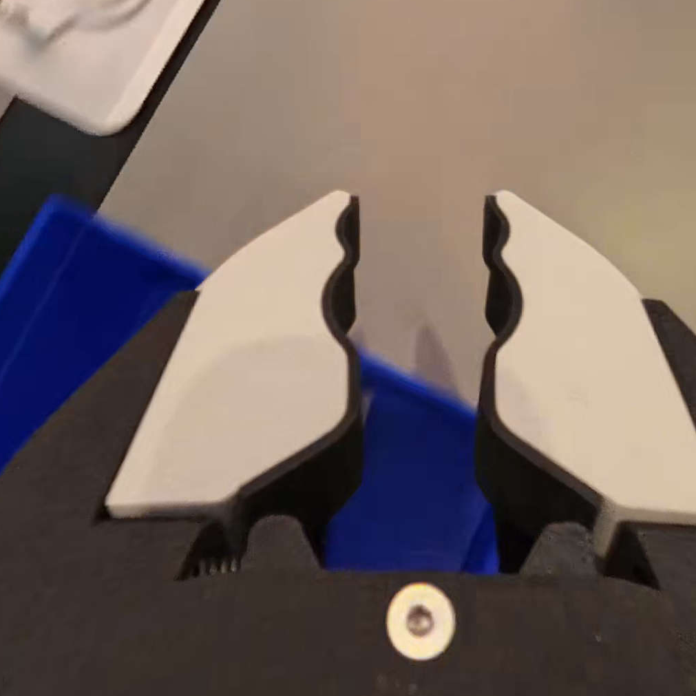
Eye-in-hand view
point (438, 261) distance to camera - 34.4 centimeters.
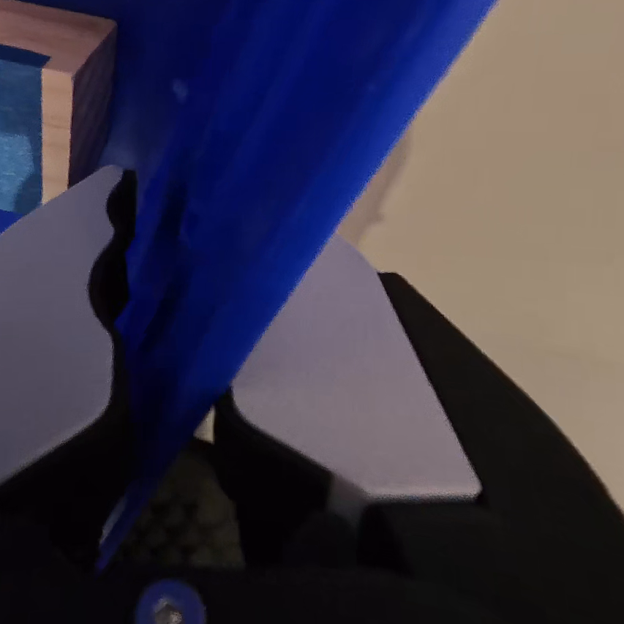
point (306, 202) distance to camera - 6.3 centimeters.
